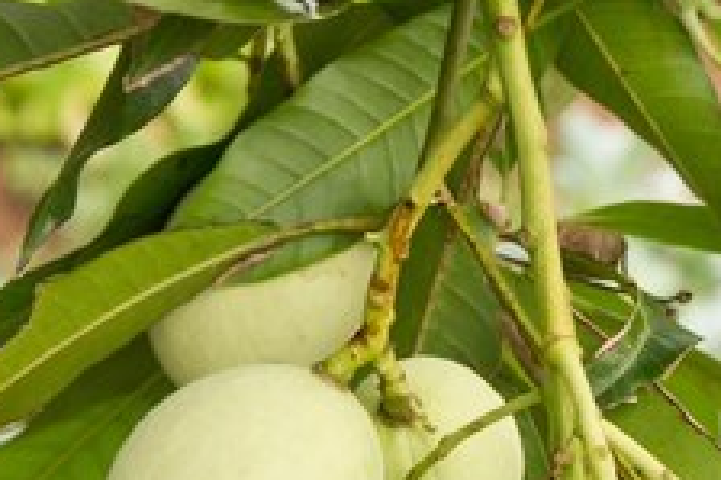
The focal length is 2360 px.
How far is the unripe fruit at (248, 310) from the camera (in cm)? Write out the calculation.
Edge pixels: (149, 342), (373, 272)
Real span ~ 6.3 cm
Span in pixels = sqrt((373 - 149)**2 + (342 - 272)**2) = 235 px
Distance = focal length * real span / span in pixels = 2360 * 6.3 / 235 = 63.3 cm
